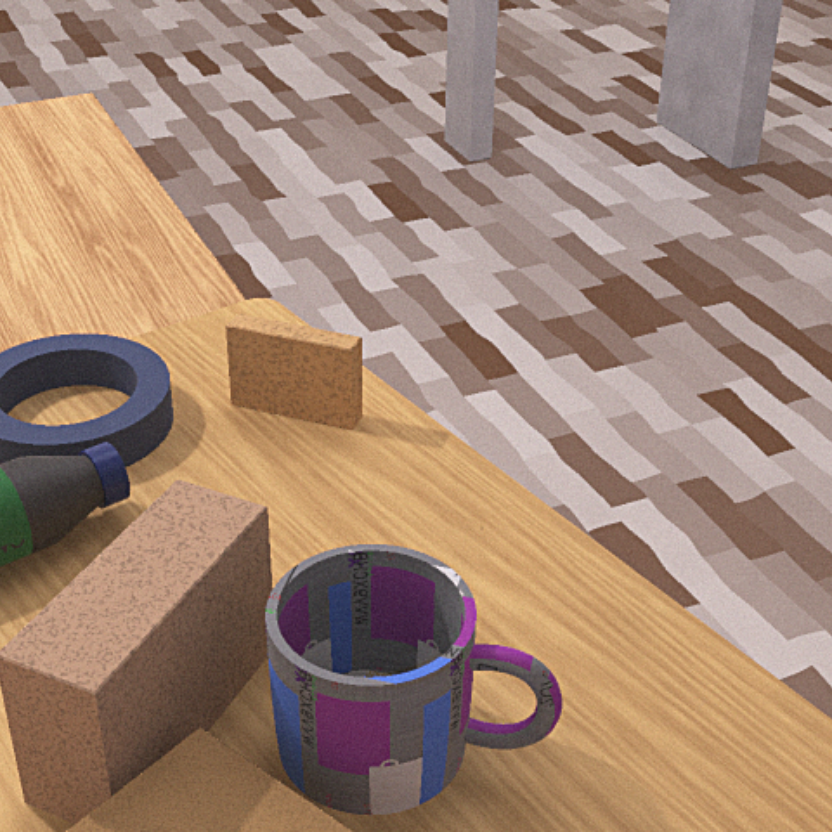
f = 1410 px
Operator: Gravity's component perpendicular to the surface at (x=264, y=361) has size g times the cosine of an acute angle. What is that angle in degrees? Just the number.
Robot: 90
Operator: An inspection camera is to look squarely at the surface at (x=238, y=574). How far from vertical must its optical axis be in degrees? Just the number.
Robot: 90
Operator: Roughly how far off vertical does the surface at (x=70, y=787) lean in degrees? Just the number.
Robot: 0
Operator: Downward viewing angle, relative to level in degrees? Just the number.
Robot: 34
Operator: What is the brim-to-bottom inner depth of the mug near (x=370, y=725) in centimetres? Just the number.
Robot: 6
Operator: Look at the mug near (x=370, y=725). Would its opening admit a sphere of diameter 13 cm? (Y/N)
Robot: N
